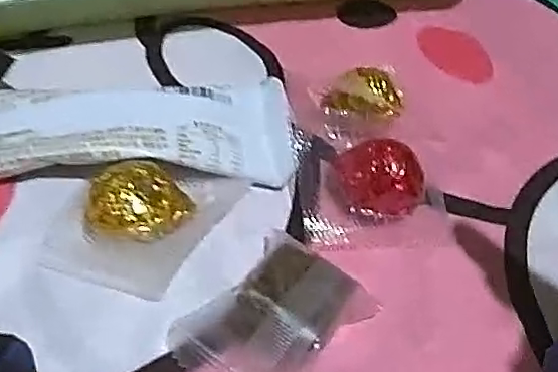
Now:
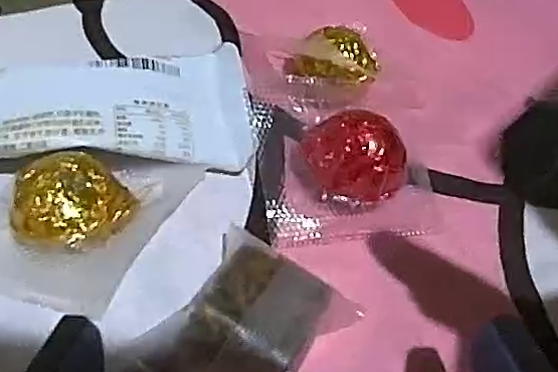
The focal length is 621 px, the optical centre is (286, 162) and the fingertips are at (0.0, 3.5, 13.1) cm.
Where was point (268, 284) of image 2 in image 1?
[303, 276]
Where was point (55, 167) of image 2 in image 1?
[127, 171]
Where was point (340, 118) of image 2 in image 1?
[368, 143]
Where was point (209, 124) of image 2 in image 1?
[256, 145]
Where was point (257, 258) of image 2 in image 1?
[294, 255]
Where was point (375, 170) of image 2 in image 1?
[397, 188]
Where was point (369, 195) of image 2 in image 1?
[391, 210]
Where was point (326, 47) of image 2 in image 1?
[358, 85]
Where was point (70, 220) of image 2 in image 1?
[139, 215]
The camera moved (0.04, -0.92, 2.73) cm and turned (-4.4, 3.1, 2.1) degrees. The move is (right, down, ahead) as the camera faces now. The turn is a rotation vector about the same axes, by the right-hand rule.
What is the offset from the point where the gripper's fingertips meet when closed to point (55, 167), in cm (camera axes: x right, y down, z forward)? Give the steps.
In image 1: (127, 171)
Lens distortion: large, but it has little effect on this depth
With the camera's turn undone = (127, 171) rotated by (4.4, -3.1, -2.1) degrees = (90, 130)
Shift in y = 130 − 167 = -37 px
Pixels from centre = 130 − 162 = -32 px
Depth = (focal length × move down − pixels from centre × move ahead) / shift = (621 × (-0.92) − (-32) × 2.73) / (-37) = (-571.32 − (-87.36)) / (-37) = -483.96 / (-37) = 13.1 cm
Right of the camera ≈ -5.1 cm
Down from the camera ≈ 0.1 cm
Offset = (right, down, depth) − fingertips = (-5.1, 0.1, 13.1) − (0.0, 3.5, 13.1) = (-5.1, -3.4, 0.0) cm
Between the fingers? no
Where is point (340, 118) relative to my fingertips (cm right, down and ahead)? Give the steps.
In image 1: (368, 143)
Lens distortion: small
With the camera's turn undone = (368, 143) rotated by (4.4, -3.1, -2.1) degrees = (333, 93)
Shift in y = 93 − 118 = -25 px
Pixels from centre = 93 − 162 = -69 px
Depth = (focal length × move down − pixels from centre × move ahead) / shift = (621 × (-0.92) − (-69) × 2.73) / (-25) = (-571.32 − (-188.37)) / (-25) = -382.95 / (-25) = 15.3 cm
Right of the camera = (x − centre x) × depth / focal length = (340 − 286) × 15.3 / 621 = 1.3 cm
Down from the camera = (y − centre y) × depth / focal length = (118 − 162) × 15.3 / 621 = -1.1 cm
Offset = (right, down, depth) − fingertips = (1.3, -1.1, 15.3) − (0.0, 3.5, 13.1) = (1.3, -4.6, 2.2) cm
Between the fingers? no
